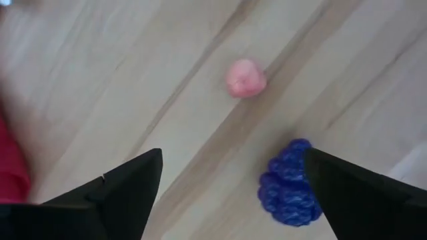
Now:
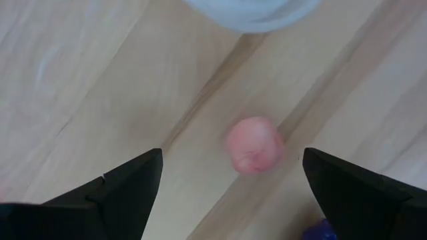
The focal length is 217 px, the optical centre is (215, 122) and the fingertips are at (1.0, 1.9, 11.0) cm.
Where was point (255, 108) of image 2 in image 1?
[250, 52]
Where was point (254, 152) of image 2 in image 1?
[243, 78]
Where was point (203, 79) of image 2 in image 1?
[211, 34]
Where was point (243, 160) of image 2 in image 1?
[236, 84]
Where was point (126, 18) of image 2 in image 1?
out of view
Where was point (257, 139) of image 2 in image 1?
[245, 69]
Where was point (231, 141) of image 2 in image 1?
[229, 74]
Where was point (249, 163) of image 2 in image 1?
[240, 86]
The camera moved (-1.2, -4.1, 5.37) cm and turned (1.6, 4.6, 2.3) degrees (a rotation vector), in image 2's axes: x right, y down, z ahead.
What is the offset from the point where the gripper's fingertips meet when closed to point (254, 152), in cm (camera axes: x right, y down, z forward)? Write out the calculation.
Match in image 1: (243, 78)
Lens distortion: small
With the camera's turn undone = (243, 78) rotated by (-1.6, -4.6, -2.3) degrees = (224, 84)
Parallax in y = 84 − 152 = -68 px
Pixels from centre = 84 − 122 = -38 px
Depth = (focal length × move down − pixels from centre × move ahead) ÷ parallax = (217 × (-4.1) − (-38) × 5.37) ÷ (-68) = (-889.7 − (-204.06)) ÷ (-68) = -685.64 ÷ (-68) = 10.1 cm
Right of the camera = (x − centre x) × depth ÷ focal length = (254 − 215) × 10.1 ÷ 217 = 1.8 cm
Down from the camera = (y − centre y) × depth ÷ focal length = (152 − 122) × 10.1 ÷ 217 = 1.4 cm
Offset = (right, down, depth) − fingertips = (1.8, 1.4, 10.1) − (1.0, 1.9, 11.0) = (0.8, -0.5, -0.9) cm
Is that point where the fingertips would close? yes
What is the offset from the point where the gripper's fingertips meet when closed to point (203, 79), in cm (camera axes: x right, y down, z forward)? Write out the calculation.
Match in image 1: (211, 34)
Lens distortion: small
With the camera's turn undone = (211, 34) rotated by (-1.6, -4.6, -2.3) degrees = (190, 41)
Parallax in y = 41 − 79 = -38 px
Pixels from centre = 41 − 122 = -81 px
Depth = (focal length × move down − pixels from centre × move ahead) ÷ parallax = (217 × (-4.1) − (-81) × 5.37) ÷ (-38) = (-889.7 − (-434.97)) ÷ (-38) = -454.73 ÷ (-38) = 12.0 cm
Right of the camera = (x − centre x) × depth ÷ focal length = (203 − 215) × 12.0 ÷ 217 = -0.7 cm
Down from the camera = (y − centre y) × depth ÷ focal length = (79 − 122) × 12.0 ÷ 217 = -2.4 cm
Offset = (right, down, depth) − fingertips = (-0.7, -2.4, 12.0) − (1.0, 1.9, 11.0) = (-1.7, -4.3, 1.0) cm
Is that point where the fingertips would close? no
